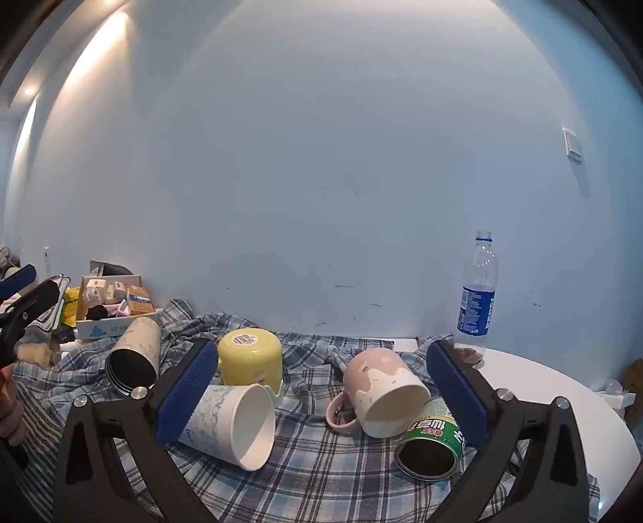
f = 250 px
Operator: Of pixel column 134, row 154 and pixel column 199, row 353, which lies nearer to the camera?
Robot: Pixel column 199, row 353.
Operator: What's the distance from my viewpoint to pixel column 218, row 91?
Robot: 45.3 cm.
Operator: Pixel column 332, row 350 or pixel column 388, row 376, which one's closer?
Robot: Pixel column 388, row 376.
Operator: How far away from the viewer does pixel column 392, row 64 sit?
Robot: 40.4 cm.
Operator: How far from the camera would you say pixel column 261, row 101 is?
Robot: 45.2 cm.
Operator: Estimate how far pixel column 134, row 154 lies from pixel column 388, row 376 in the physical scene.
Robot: 79.1 cm.
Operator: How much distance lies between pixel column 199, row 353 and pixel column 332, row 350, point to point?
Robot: 33.4 cm.
